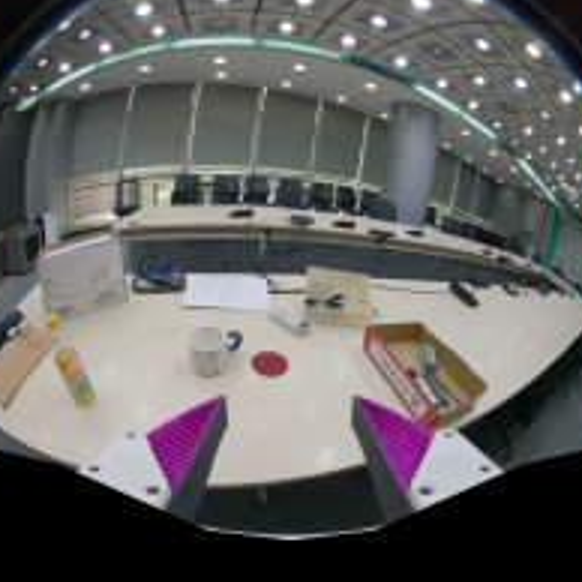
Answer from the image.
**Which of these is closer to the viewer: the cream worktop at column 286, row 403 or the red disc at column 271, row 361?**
The cream worktop.

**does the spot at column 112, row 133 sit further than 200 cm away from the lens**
Yep.

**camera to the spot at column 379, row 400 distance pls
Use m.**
~0.549 m.

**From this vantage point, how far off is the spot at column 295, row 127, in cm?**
~488.9 cm.

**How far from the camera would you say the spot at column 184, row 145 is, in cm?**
~423.8 cm.

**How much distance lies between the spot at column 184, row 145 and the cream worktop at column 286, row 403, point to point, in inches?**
~207.2 in.

